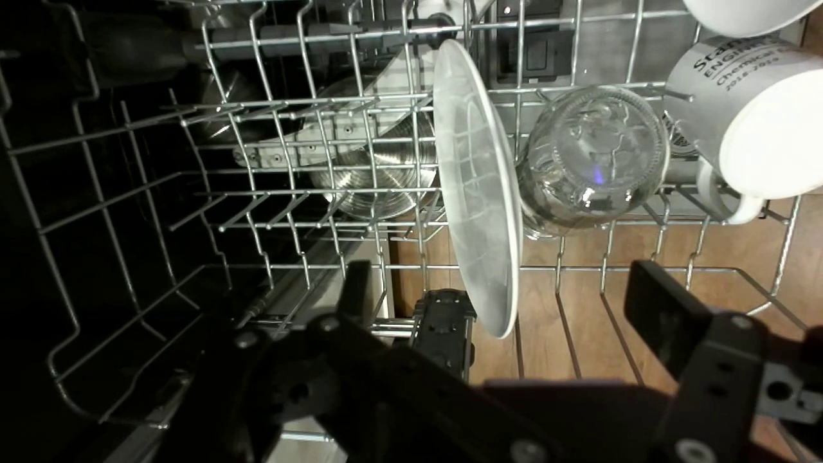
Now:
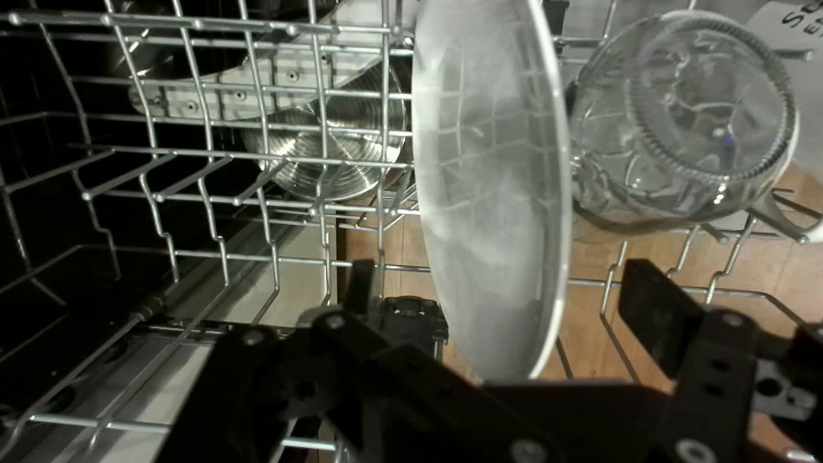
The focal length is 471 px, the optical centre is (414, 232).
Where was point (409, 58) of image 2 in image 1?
[430, 112]
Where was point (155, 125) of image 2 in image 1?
[254, 174]
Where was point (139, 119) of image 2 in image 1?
[243, 171]
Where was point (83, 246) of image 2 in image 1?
[206, 266]
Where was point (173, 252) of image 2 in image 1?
[269, 266]
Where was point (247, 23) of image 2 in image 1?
[316, 101]
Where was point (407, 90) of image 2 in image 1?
[432, 134]
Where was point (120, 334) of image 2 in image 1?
[240, 326]
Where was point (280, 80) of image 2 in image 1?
[339, 134]
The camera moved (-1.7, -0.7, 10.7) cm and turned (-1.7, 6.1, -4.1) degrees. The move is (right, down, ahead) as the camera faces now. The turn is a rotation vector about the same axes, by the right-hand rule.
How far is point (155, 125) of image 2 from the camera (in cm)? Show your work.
In image 1: (254, 174)
Lens distortion: small
Without the rotation = (254, 174) rotated by (1.7, -6.1, 4.1) degrees = (200, 143)
Shift in x = 200 - 155 = 45 px
Pixels from centre = 200 - 414 = -214 px
Depth = (focal length * move right - pixels from centre * move ahead) / shift = (471 * (-1.7) - (-214) * 10.7) / 45 = (-800.7 - (-2289.8)) / 45 = 1489.1 / 45 = 33.1 cm
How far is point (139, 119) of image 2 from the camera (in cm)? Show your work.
In image 1: (243, 171)
Lens distortion: small
Without the rotation = (243, 171) rotated by (1.7, -6.1, 4.1) degrees = (188, 139)
Shift in x = 188 - 139 = 49 px
Pixels from centre = 188 - 414 = -226 px
Depth = (focal length * move right - pixels from centre * move ahead) / shift = (471 * (-1.7) - (-226) * 10.7) / 49 = (-800.7 - (-2418.2)) / 49 = 1617.5 / 49 = 33.0 cm
